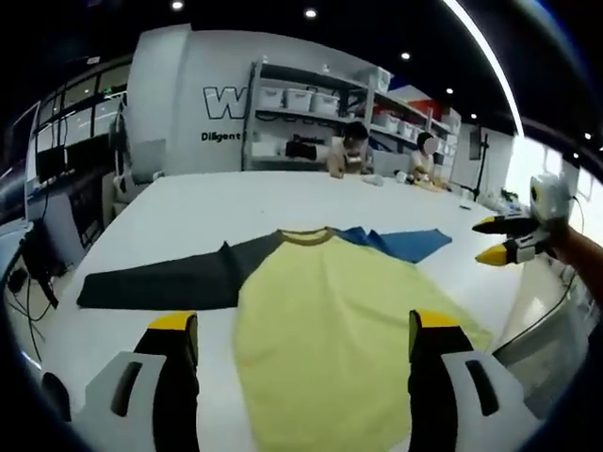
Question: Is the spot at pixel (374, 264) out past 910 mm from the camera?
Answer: no

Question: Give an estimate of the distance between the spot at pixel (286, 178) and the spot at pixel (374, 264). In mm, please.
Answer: 717 mm

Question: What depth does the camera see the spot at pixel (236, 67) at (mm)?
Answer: 1859 mm

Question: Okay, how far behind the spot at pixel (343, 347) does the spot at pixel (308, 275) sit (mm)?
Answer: 119 mm

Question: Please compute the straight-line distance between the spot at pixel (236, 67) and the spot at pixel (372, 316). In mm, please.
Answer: 2879 mm

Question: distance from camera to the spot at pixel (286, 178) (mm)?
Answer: 975 mm

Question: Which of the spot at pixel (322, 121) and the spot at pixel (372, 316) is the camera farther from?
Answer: the spot at pixel (322, 121)

